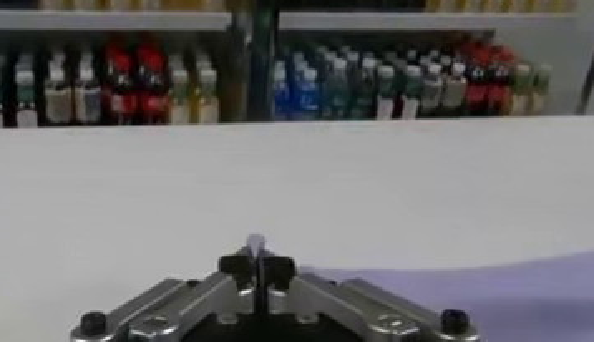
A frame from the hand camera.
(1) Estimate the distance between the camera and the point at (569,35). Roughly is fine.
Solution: 1654 millimetres
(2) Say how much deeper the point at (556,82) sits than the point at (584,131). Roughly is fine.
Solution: 1083 millimetres
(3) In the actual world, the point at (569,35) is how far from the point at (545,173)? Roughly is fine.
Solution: 1323 millimetres
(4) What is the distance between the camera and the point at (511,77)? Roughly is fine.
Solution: 1643 millimetres
